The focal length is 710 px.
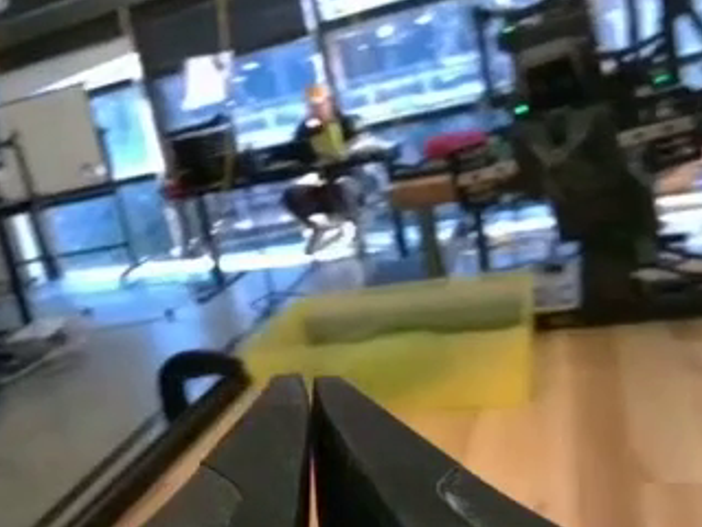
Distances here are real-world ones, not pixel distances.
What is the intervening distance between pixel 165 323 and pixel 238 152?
1.239 meters

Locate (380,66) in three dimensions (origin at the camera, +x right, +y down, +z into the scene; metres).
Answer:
(0.156, -1.177, 4.384)

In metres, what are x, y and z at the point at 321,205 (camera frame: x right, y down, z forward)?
(-0.188, -0.334, 4.140)

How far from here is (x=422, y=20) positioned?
4.276m

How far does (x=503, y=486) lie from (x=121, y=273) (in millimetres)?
5005

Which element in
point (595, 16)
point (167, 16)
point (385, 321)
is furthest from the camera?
point (167, 16)

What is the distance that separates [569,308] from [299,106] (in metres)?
3.942

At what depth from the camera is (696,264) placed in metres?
0.791

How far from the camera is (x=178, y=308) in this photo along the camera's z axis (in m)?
4.804

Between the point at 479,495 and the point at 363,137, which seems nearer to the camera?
the point at 479,495

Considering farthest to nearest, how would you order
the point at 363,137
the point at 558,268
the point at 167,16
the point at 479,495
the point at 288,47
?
the point at 167,16 → the point at 288,47 → the point at 363,137 → the point at 558,268 → the point at 479,495

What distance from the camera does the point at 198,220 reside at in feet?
16.090

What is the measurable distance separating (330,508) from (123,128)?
5.102 metres

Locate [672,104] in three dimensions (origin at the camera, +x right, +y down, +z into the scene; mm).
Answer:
(240, -120, 586)

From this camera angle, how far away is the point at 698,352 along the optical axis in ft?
2.119

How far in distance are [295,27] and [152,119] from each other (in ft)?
3.719

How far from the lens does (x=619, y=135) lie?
0.583 meters

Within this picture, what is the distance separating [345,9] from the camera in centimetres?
438.7

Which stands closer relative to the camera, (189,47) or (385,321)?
(385,321)

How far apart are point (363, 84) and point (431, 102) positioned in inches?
16.65

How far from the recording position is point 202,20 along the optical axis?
4749 millimetres

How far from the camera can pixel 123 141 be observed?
4868 millimetres

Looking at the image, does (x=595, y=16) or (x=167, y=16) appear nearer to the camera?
(x=595, y=16)
